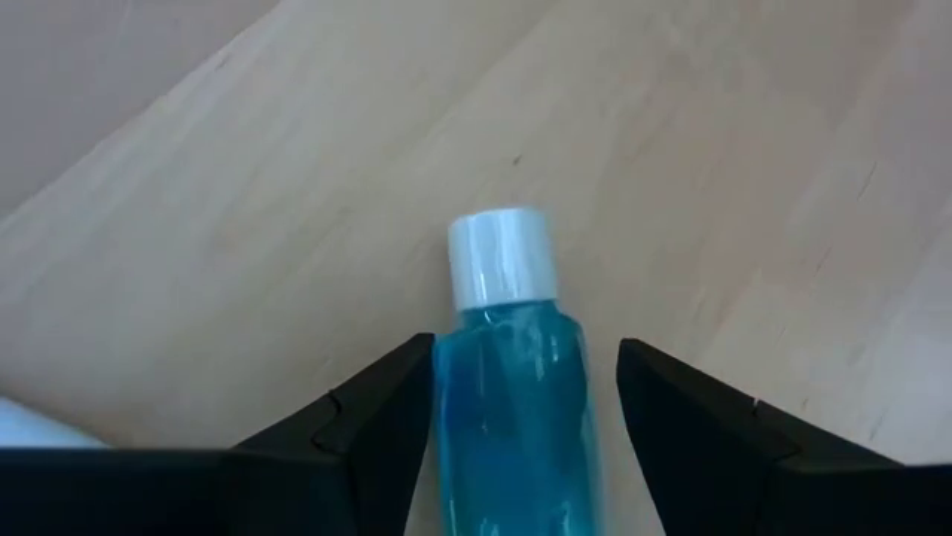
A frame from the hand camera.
[request] Does the white cap fit in 1 cm of space side to side? Yes or no?
[reply] No
[request] The white cap — depth? Answer in a sentence.
[reply] The camera is 9.8 cm from the white cap.
